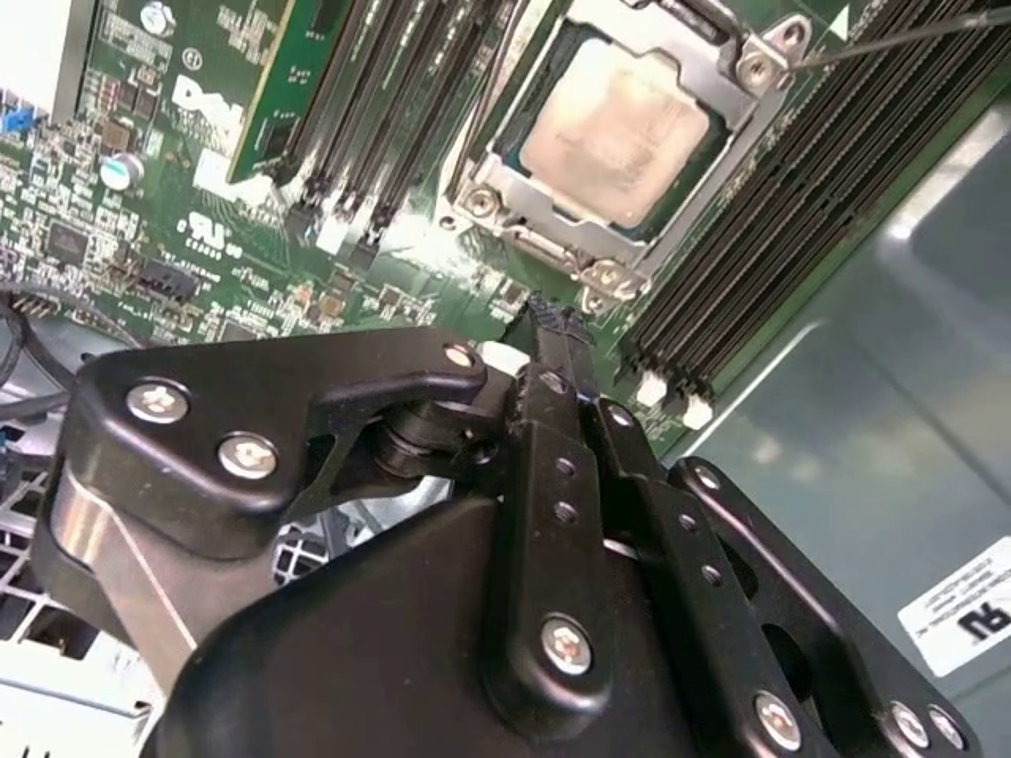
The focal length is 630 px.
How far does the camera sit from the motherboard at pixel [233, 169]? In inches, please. I'd say 6 in.
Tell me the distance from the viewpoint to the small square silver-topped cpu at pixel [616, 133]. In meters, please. Close to 0.17 m.
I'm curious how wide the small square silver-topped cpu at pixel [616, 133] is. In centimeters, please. Best guess: 4 cm.
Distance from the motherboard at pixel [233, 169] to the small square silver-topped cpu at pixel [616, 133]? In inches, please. Roughly 4 in in a straight line.
